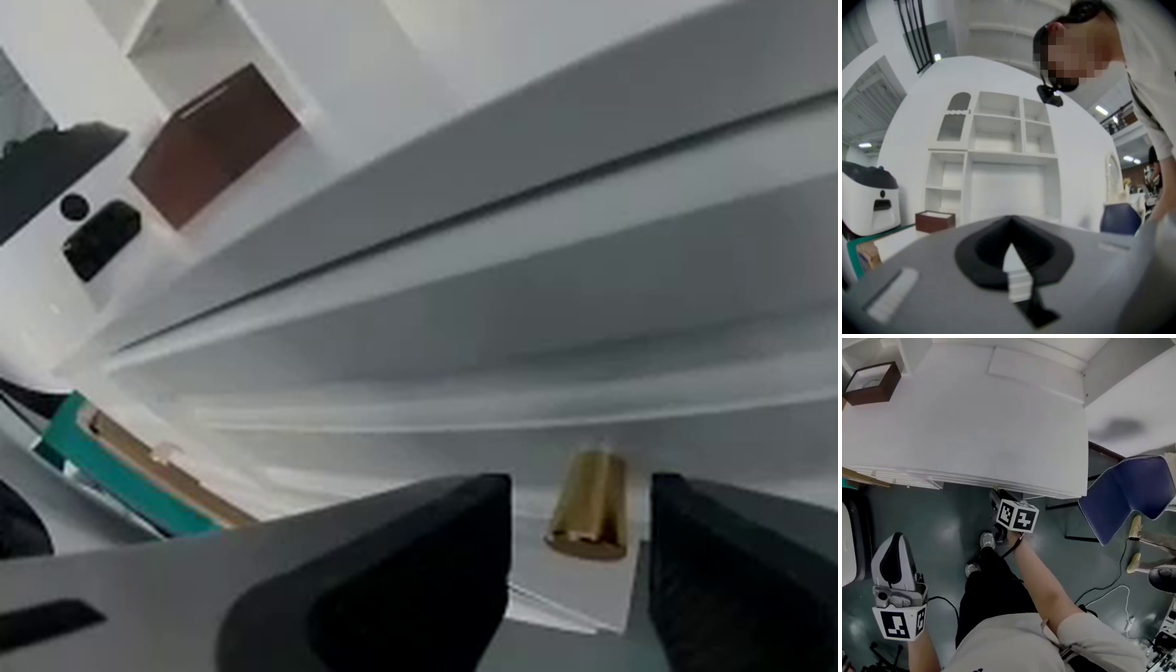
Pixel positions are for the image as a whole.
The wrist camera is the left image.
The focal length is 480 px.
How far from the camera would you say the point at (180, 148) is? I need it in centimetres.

Roughly 50.5 centimetres.

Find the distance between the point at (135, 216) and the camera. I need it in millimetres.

Roughly 895 millimetres.

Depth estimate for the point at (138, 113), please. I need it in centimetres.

Roughly 95.3 centimetres.

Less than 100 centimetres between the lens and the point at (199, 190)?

Yep.

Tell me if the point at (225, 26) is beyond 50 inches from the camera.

Nope.

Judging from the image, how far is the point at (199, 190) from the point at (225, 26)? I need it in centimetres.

Roughly 36.3 centimetres.

